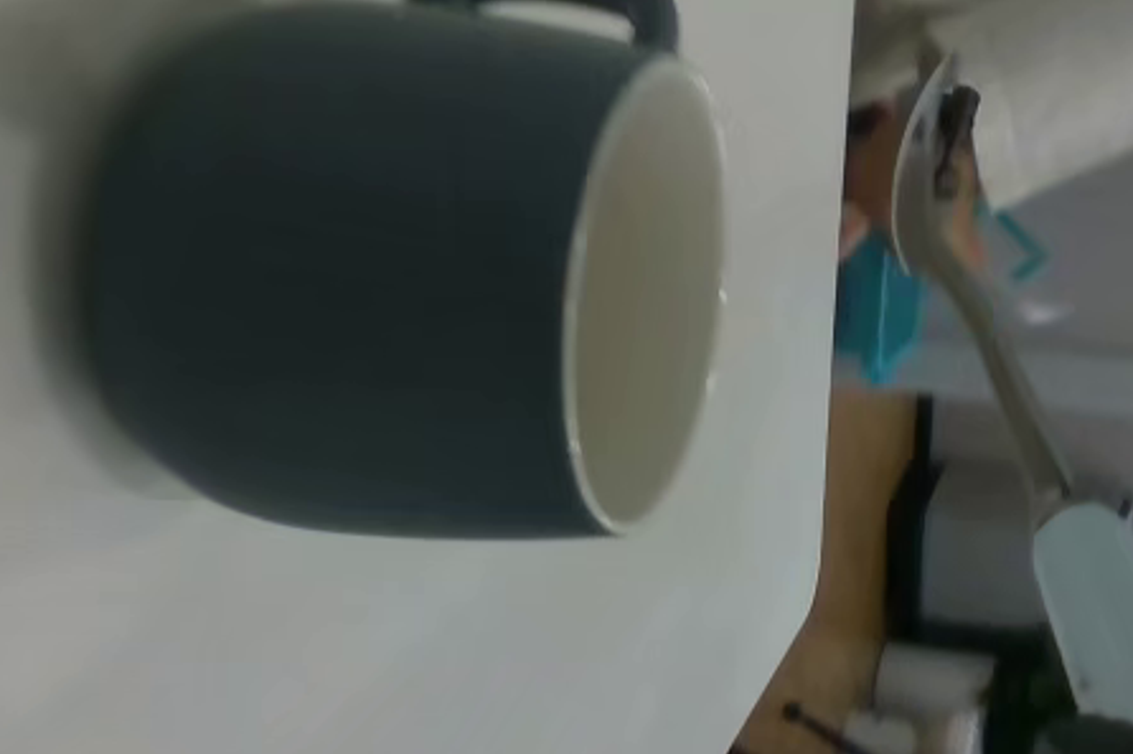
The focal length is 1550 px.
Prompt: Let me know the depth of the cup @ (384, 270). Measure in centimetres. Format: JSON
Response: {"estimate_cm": 23.8}

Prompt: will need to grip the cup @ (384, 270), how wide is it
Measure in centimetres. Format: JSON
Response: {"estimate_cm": 11.8}

